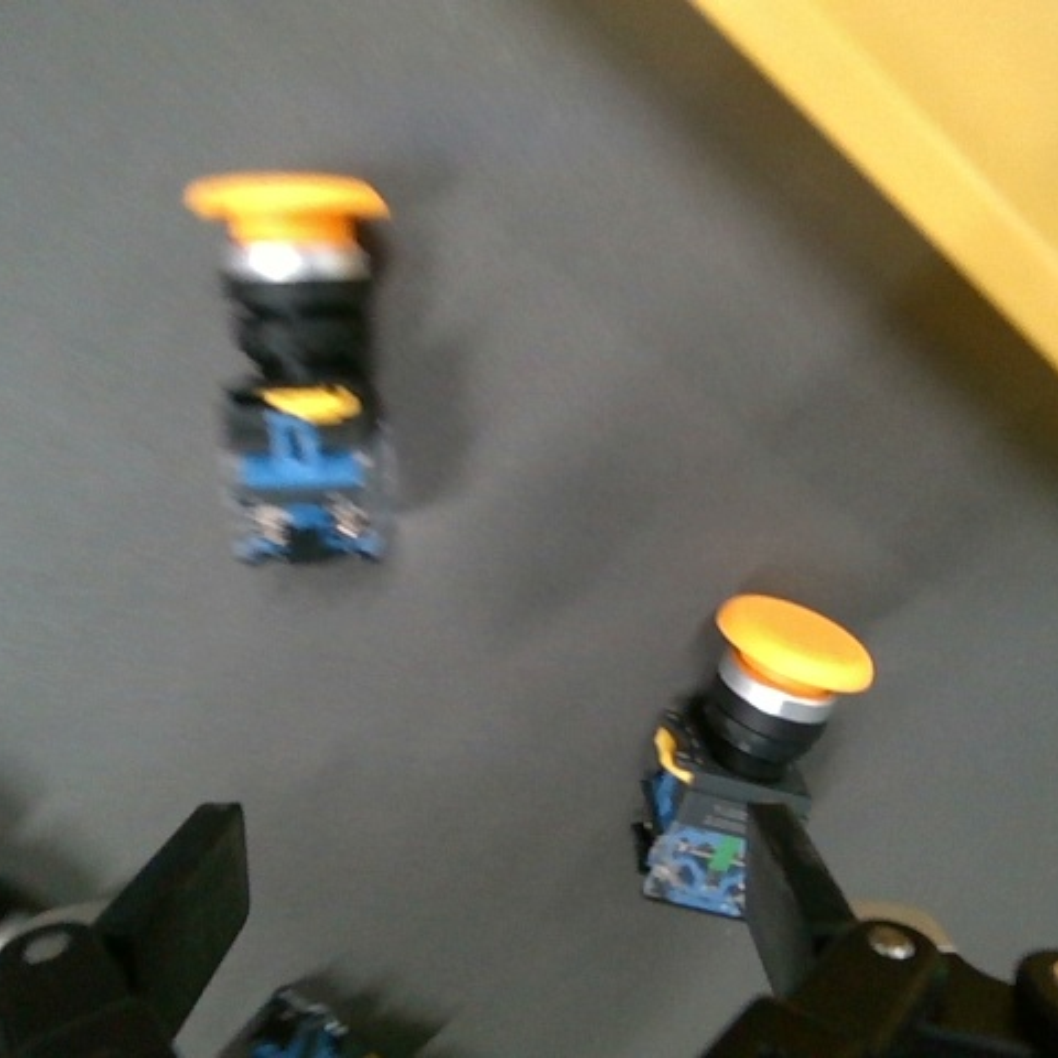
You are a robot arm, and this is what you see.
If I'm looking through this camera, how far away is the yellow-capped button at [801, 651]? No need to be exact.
0.20 m
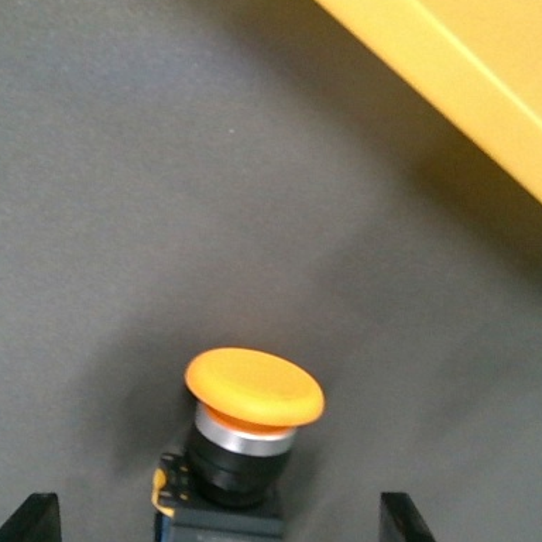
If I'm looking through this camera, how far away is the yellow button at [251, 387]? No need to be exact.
0.14 m
